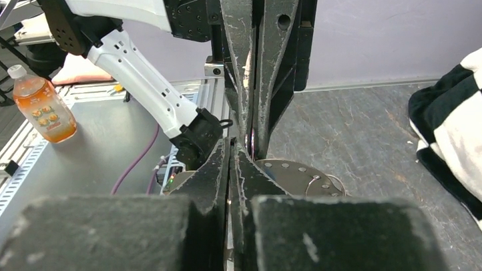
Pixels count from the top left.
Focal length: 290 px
With x growing to the right, is centre_x minus the orange drink bottle at pixel (x=41, y=107)'s x less than zero?
1) yes 2) no
Answer: 2
If this photo were printed as a transparency, would the orange drink bottle at pixel (x=41, y=107) appear on the right or left when viewed face-down?
1) right 2) left
Answer: 1
